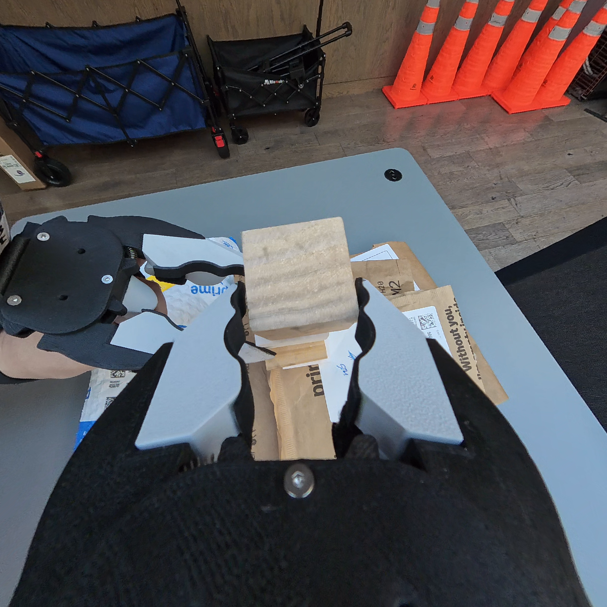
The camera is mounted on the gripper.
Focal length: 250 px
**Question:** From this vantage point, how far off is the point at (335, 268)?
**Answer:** 4.7 inches.

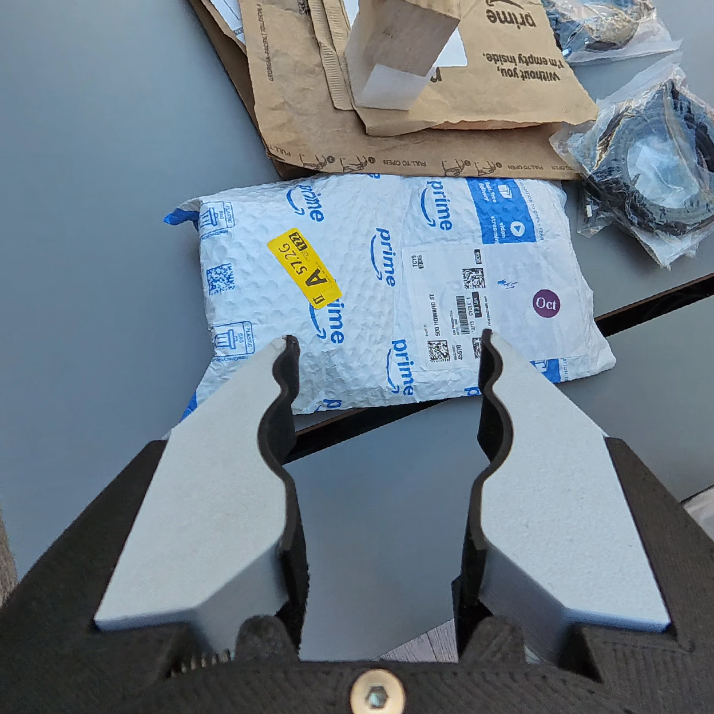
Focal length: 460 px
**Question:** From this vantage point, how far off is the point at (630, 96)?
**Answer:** 17.2 inches.

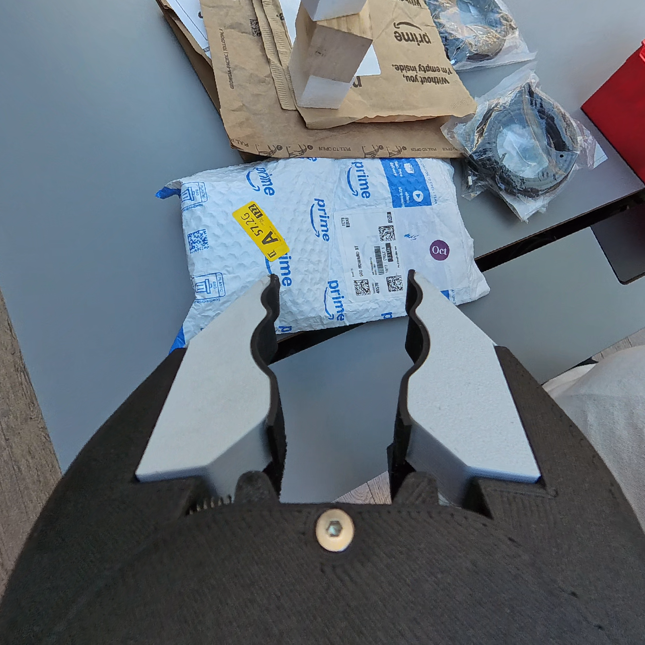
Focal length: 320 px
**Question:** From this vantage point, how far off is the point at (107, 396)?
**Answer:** 13.4 inches.

